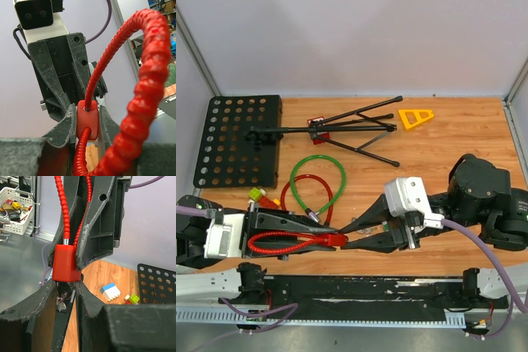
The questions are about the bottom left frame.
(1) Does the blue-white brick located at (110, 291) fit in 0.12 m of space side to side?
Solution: yes
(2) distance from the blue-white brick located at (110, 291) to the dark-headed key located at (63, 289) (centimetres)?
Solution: 57.7 cm
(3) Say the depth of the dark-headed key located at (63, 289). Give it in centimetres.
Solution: 13.9 cm
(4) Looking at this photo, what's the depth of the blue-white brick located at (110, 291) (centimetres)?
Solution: 67.9 cm
